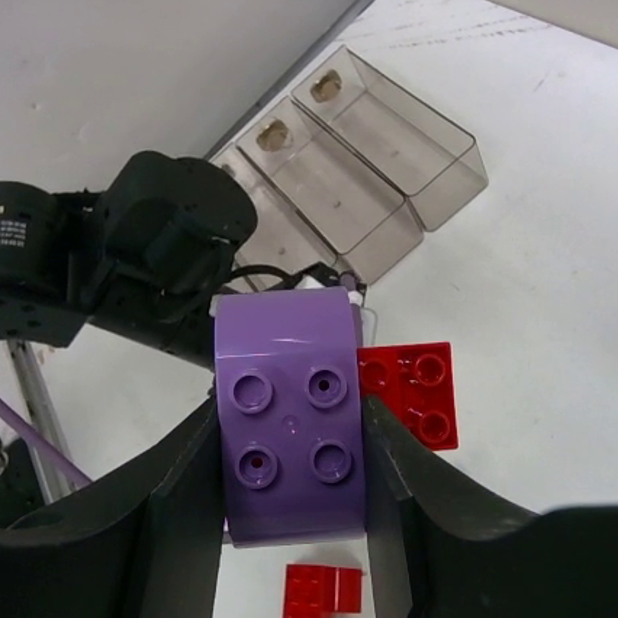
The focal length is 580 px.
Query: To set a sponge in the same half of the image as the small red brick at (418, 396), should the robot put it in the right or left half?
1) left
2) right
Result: 2
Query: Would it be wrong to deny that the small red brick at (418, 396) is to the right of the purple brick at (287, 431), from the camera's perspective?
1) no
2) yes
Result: 2
